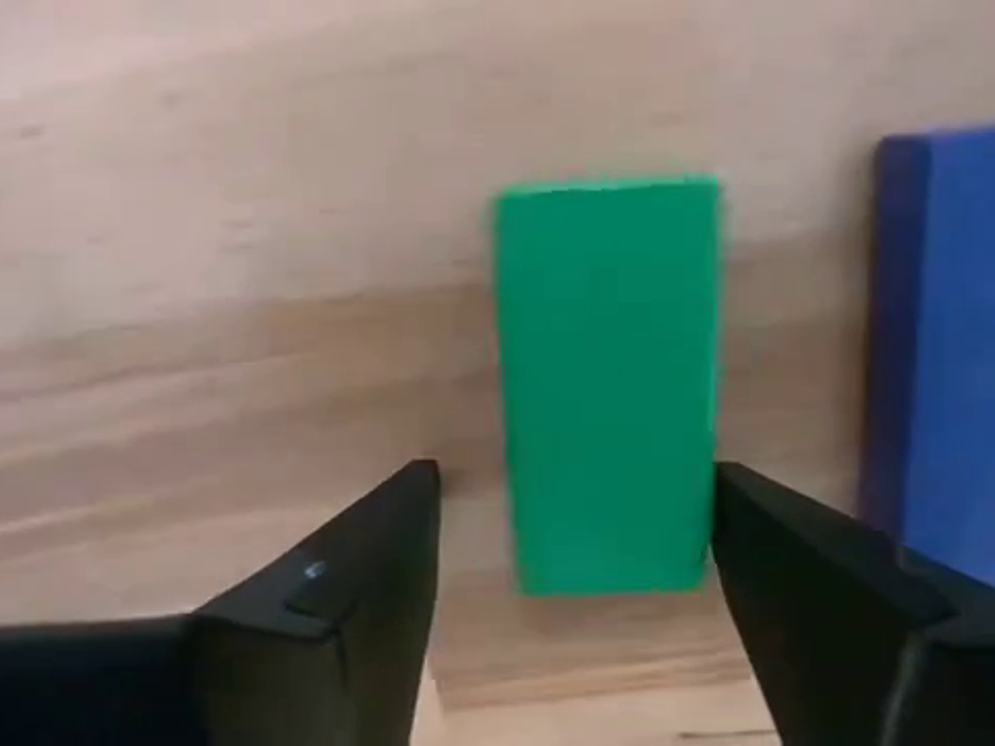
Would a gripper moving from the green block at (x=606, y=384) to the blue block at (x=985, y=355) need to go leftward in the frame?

no

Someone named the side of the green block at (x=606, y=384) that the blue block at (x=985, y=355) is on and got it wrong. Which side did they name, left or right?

left

